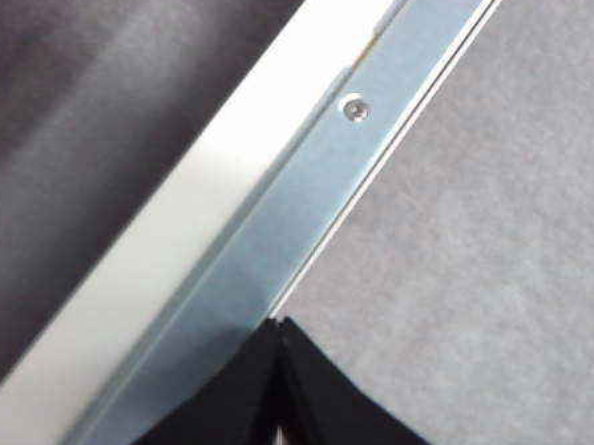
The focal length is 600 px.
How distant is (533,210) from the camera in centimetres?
21.8

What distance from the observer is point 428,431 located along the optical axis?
206mm

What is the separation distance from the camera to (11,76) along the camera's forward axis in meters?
0.186

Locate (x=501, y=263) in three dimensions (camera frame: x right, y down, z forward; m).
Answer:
(0.072, 0.014, 0.214)

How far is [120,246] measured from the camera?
5.68 inches

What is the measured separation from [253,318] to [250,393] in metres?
0.041

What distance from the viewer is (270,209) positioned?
0.468 ft

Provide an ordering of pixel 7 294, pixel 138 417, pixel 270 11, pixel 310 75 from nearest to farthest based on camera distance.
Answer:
pixel 138 417 → pixel 310 75 → pixel 7 294 → pixel 270 11

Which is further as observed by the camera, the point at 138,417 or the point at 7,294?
the point at 7,294

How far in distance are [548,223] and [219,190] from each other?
130mm

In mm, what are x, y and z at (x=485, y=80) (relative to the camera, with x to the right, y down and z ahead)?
(67, -51, 217)

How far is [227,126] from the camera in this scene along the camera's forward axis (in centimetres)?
15.0

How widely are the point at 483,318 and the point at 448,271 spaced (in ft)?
0.066

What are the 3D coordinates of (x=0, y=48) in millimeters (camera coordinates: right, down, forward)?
(-92, -54, 185)

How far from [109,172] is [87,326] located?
0.210 feet

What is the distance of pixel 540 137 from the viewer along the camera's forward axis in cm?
22.0

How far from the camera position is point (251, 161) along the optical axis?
0.490 feet

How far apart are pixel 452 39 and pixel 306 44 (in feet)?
0.119

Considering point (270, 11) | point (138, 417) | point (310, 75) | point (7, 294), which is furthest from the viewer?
point (270, 11)

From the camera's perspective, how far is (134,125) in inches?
7.57

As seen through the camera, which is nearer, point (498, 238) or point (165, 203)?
point (165, 203)

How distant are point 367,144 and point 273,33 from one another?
0.077 m
